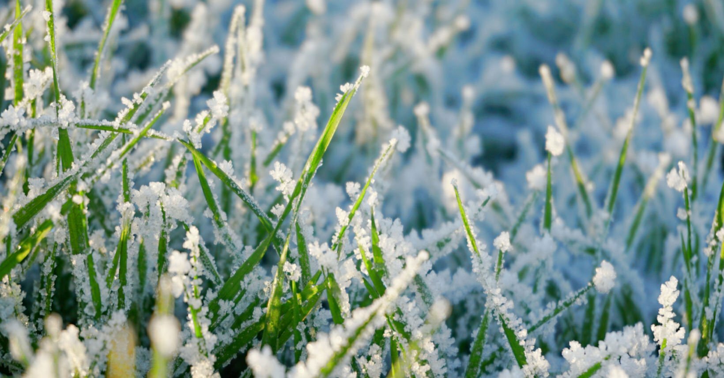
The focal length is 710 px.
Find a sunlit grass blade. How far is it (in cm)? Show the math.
Position in the image: (287, 209)
Endpoints: (209, 307), (359, 79)
Size in the image = sqrt((359 - 209)**2 + (307 - 79)**2) = 273 px
Actual size ~ 5.5 cm
Depth = focal length * actual size / size in the image = 710 * 5.5 / 273 = 14.3 cm
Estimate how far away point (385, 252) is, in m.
0.14
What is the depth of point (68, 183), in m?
0.14
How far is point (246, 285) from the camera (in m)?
0.15
